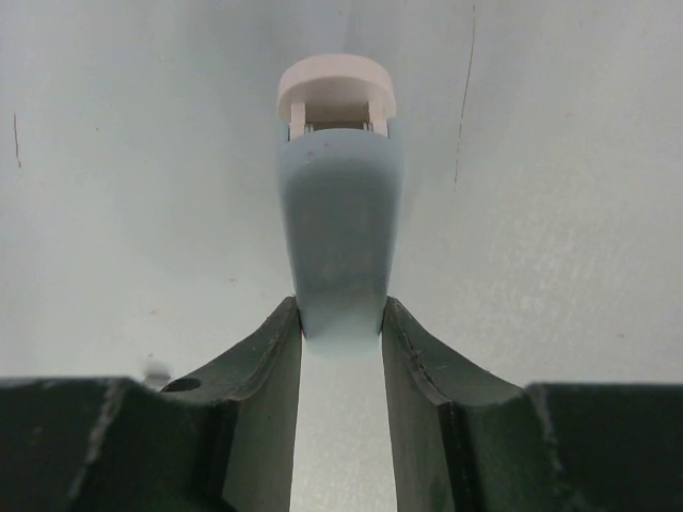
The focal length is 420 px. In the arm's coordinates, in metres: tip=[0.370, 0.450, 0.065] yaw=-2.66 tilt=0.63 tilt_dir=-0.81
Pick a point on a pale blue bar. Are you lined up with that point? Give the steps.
Pale blue bar: pixel (339, 229)
Going straight down, the gripper lands at: (343, 305)
Error right in the image ≈ 0.005 m
Error up in the image ≈ 0.033 m
Image right, in the arm's axes = (cos(yaw), sin(yaw)) = (cos(-2.66), sin(-2.66)) = (-0.886, -0.463)
Image up, in the arm's axes = (-sin(yaw), cos(yaw)) = (0.463, -0.886)
Move = error right × image right + error up × image up = 0.005 × (-0.886, -0.463) + 0.033 × (0.463, -0.886) = (0.011, -0.032) m
Goal = tip + move = (0.370, 0.450) + (0.011, -0.032) = (0.381, 0.418) m
Distance to move = √(0.011² + (-0.032)²) = 0.034 m
Lined up (within 0.02 m)? 0.034 ≥ 0.02, so no
